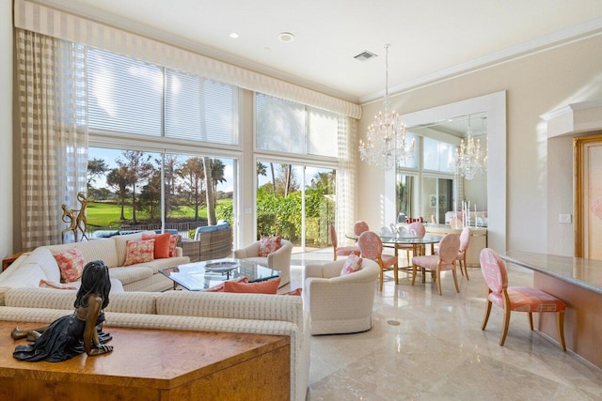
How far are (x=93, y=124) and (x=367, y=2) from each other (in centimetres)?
431

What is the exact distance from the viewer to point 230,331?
158 centimetres

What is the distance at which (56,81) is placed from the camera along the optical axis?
4.20 m

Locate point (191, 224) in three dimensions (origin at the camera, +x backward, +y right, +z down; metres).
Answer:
(-5.60, -1.99, 0.44)

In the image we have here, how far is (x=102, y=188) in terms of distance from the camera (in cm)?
474

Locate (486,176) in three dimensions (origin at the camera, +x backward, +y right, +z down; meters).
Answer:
(-5.99, 3.61, -0.47)

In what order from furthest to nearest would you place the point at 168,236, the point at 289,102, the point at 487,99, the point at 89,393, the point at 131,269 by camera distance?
the point at 289,102, the point at 487,99, the point at 168,236, the point at 131,269, the point at 89,393

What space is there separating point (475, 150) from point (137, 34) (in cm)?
644

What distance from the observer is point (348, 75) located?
22.2 ft

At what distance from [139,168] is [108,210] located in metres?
0.82

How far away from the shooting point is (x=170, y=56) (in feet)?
16.8

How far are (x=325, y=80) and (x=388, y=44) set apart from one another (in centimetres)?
195

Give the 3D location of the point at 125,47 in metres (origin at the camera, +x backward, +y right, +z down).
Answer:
(-4.67, -2.66, -2.32)

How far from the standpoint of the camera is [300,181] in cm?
745

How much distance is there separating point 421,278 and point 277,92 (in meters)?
4.60

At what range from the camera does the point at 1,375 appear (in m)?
1.25

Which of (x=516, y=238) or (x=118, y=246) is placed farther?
(x=516, y=238)

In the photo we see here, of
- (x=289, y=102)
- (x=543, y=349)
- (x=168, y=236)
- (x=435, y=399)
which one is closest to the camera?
(x=435, y=399)

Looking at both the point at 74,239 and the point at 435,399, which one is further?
the point at 74,239

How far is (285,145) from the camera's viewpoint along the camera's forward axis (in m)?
7.01

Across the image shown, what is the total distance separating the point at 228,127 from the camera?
6070 millimetres

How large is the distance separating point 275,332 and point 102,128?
460 centimetres

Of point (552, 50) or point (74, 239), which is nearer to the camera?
point (74, 239)
